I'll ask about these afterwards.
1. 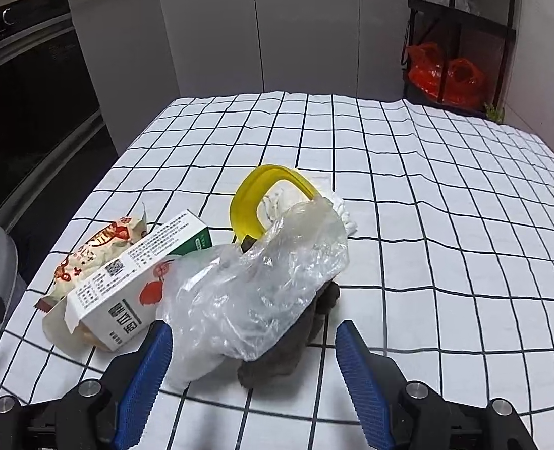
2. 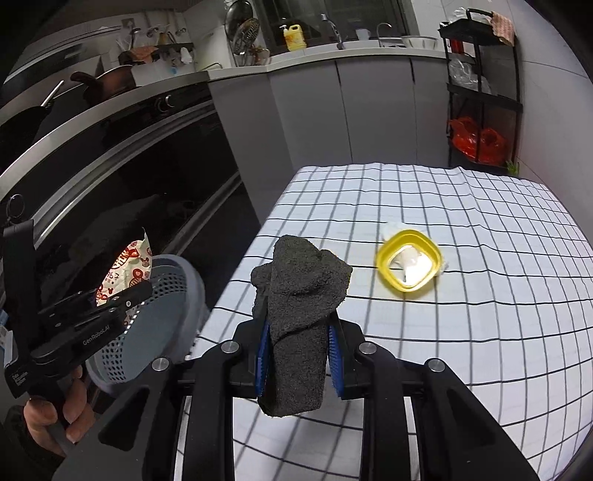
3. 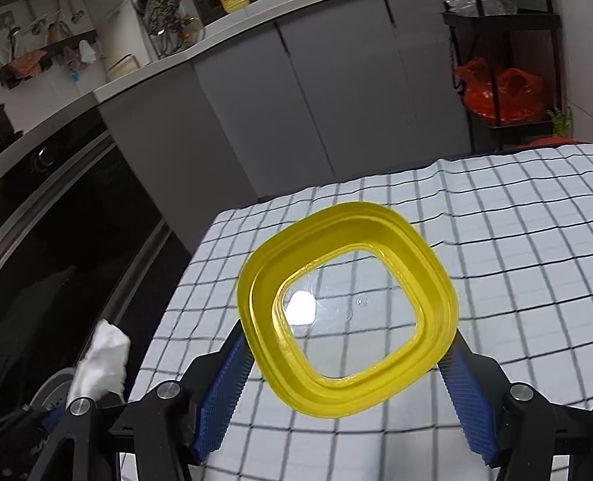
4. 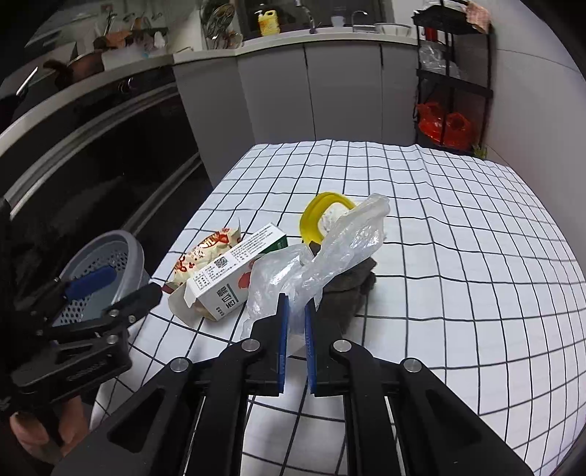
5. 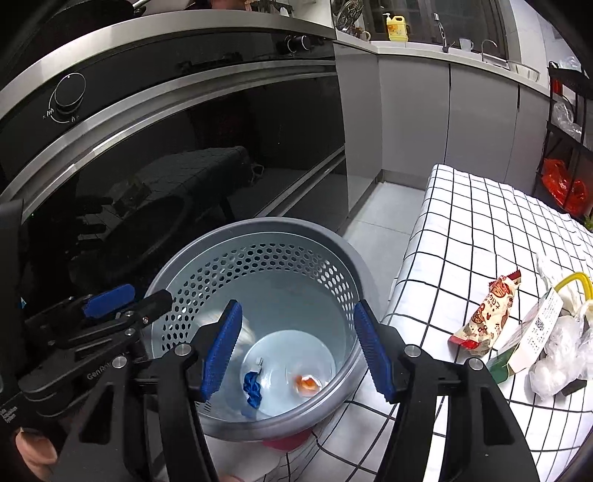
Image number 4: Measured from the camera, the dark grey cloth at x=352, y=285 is 168 millimetres away.
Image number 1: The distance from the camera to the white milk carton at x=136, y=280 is 166 millimetres.
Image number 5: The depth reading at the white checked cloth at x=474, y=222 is 276 millimetres.
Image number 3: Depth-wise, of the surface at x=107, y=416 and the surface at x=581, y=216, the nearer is the surface at x=107, y=416.
